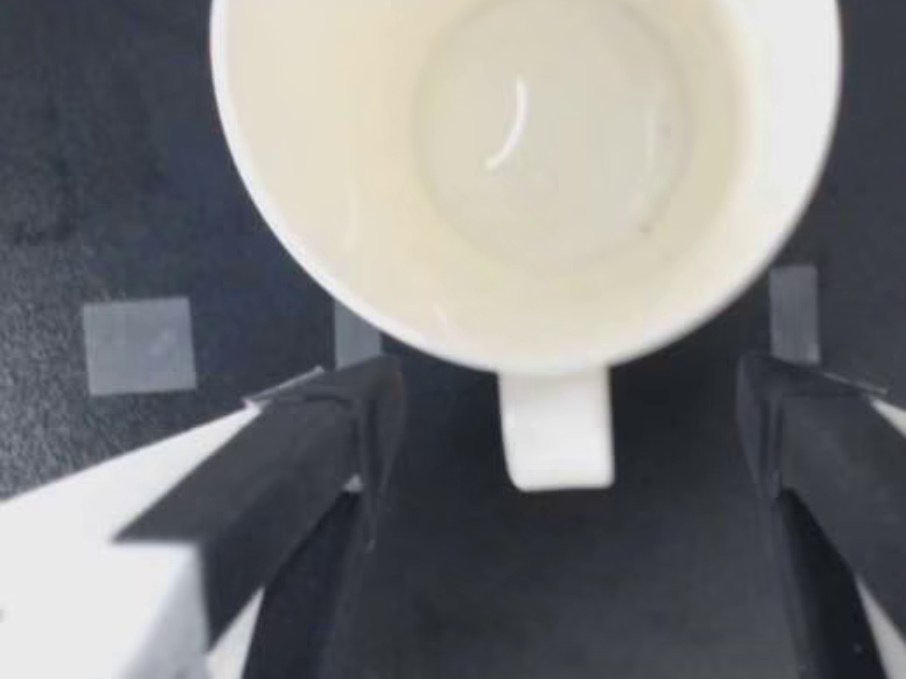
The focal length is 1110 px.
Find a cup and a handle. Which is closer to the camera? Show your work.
Cup: pixel (536, 161), depth ≈ 22.2 cm
Handle: pixel (555, 419), depth ≈ 16.1 cm
Depths: 16.1 < 22.2
Answer: handle
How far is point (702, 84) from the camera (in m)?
0.202
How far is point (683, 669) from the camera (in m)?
0.234
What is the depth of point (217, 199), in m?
0.227
